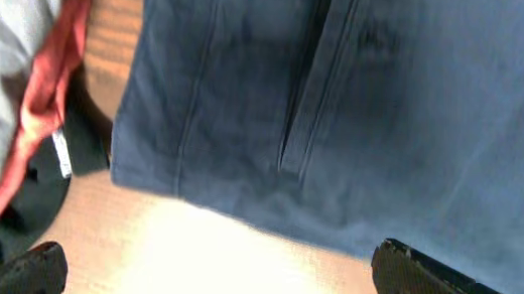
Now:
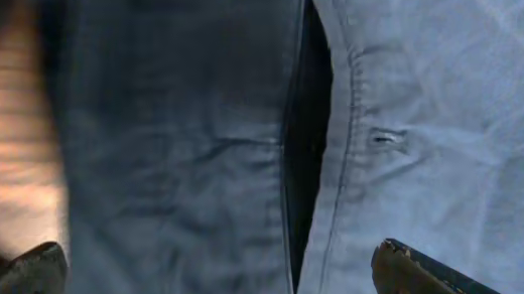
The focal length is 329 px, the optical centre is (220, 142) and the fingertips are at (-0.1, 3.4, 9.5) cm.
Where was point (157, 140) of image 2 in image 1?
[208, 26]
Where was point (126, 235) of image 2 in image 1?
[168, 87]
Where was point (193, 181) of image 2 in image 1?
[224, 58]
